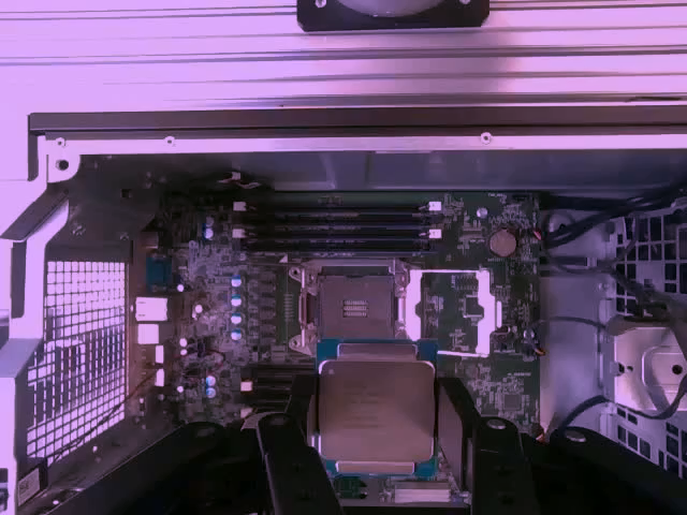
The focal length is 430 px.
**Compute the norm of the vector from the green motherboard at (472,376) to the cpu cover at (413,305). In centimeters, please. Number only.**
7.2

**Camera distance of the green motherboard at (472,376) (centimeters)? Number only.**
32.6

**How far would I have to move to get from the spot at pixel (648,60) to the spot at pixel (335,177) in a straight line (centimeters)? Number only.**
27.9

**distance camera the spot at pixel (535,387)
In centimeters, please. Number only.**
32.5

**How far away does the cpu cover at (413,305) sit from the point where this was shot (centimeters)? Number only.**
32.3

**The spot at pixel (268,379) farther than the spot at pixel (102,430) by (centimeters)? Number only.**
5.3

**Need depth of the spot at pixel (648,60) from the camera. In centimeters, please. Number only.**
34.1

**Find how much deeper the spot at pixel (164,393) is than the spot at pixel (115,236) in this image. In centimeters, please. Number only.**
6.4

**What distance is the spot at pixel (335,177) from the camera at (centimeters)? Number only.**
29.2

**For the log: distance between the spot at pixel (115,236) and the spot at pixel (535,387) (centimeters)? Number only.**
31.7

